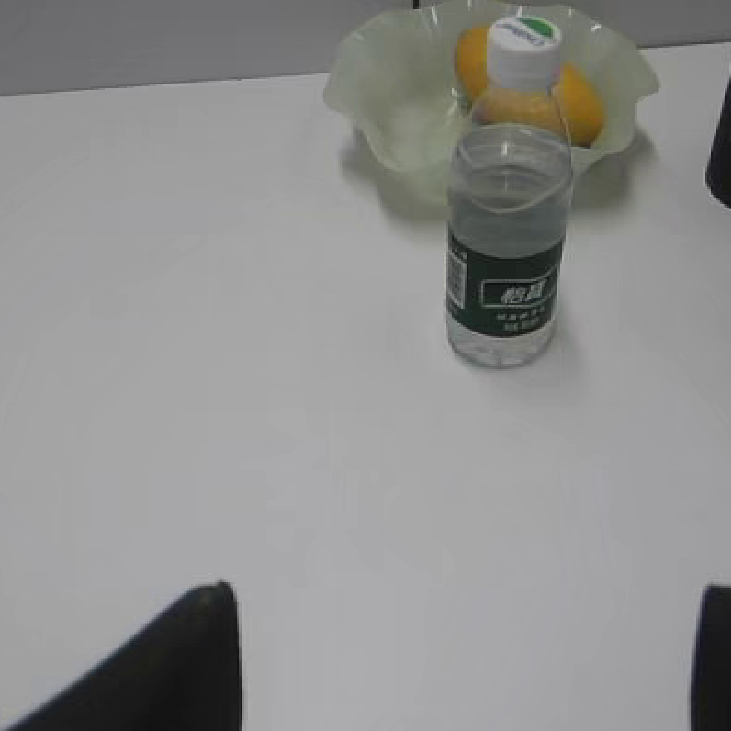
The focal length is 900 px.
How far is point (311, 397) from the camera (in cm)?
46.5
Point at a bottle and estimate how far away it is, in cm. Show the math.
Position in the image: (509, 188)
Endpoints: (448, 190), (570, 193)
Size in pixels = √((570 - 448)² + (193 - 190)²) = 122 px
Actual size ≈ 5.6 cm
Depth = focal length × actual size / size in pixels = 900 × 5.6 / 122 = 41.3 cm
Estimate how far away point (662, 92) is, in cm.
66.6
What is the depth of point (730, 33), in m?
0.714
